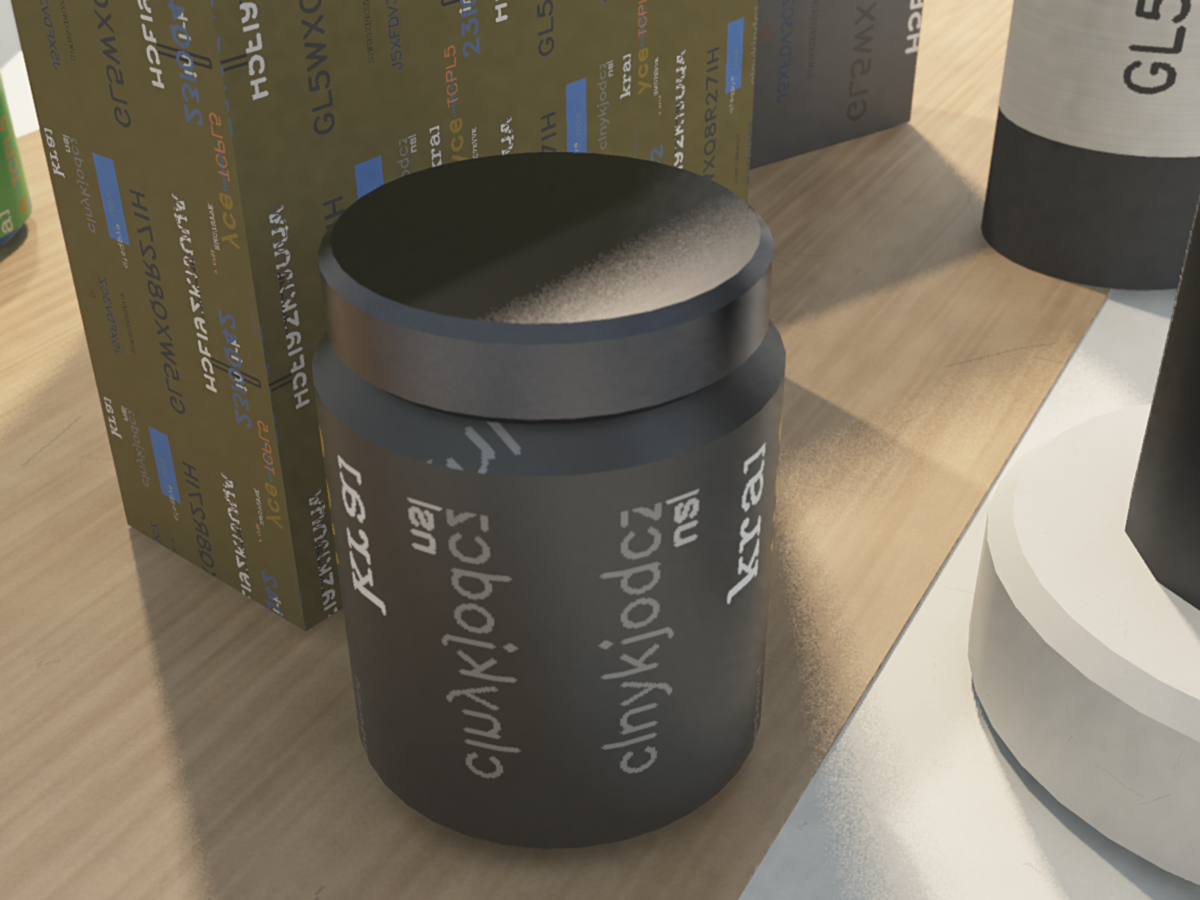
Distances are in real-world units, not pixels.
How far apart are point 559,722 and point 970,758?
8.3 centimetres

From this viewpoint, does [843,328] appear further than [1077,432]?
Yes

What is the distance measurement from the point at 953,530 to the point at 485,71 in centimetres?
13.8

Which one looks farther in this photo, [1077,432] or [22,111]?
[22,111]

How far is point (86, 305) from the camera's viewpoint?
0.279m

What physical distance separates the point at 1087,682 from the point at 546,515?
3.68 inches

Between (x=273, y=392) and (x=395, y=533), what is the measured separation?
62 mm

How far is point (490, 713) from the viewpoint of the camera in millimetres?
210

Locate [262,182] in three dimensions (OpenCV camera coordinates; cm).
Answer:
(-5.5, -4.4, 23.3)

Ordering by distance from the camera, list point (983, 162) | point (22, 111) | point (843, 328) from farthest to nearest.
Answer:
point (22, 111) → point (983, 162) → point (843, 328)

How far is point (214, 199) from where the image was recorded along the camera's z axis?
0.772 ft

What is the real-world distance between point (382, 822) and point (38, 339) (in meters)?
0.211

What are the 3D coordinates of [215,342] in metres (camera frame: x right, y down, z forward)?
(-0.069, -0.019, 0.254)

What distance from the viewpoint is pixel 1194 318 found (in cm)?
21.9

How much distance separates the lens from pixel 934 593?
29.0 cm

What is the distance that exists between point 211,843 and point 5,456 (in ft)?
0.468

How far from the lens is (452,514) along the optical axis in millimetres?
193

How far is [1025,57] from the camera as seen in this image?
1.311 ft

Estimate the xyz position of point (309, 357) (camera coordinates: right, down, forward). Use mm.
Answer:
(-52, -17, 254)

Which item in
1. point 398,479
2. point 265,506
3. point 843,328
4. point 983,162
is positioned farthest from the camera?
point 983,162

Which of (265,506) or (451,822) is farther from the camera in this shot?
(265,506)

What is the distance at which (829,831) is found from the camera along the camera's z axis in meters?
0.236

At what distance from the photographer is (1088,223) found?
15.80 inches
